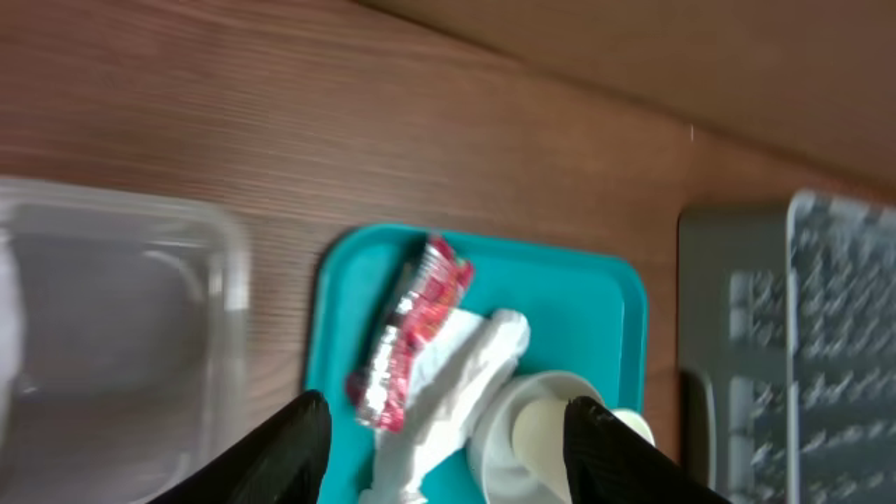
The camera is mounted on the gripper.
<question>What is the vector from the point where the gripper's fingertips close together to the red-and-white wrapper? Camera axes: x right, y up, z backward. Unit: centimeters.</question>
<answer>[-0.4, 1.7, -22.0]</answer>
